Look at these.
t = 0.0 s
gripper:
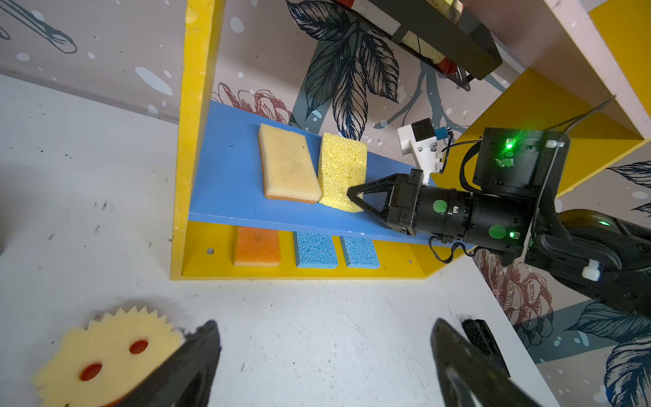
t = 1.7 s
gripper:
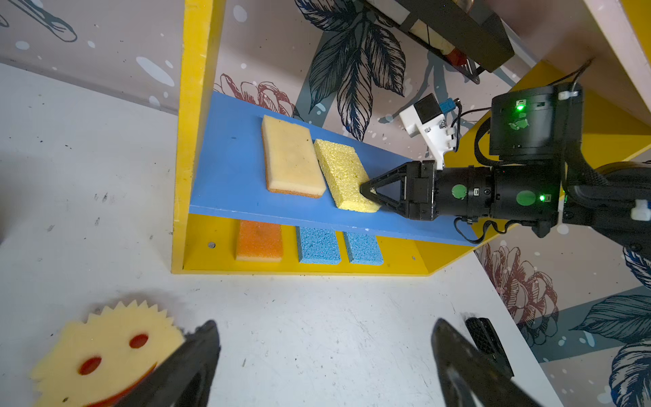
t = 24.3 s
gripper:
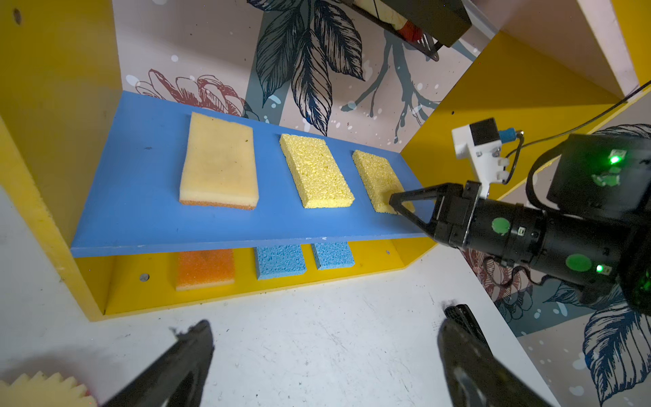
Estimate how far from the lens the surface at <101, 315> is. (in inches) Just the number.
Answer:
9.5
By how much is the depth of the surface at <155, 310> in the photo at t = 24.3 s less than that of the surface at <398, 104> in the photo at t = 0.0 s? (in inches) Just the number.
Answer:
13.1
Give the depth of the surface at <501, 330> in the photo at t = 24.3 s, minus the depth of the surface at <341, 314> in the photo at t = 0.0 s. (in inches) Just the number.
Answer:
5.8
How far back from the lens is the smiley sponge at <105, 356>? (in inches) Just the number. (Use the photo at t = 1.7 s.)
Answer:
8.2
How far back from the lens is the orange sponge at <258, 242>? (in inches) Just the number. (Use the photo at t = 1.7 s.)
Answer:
13.9
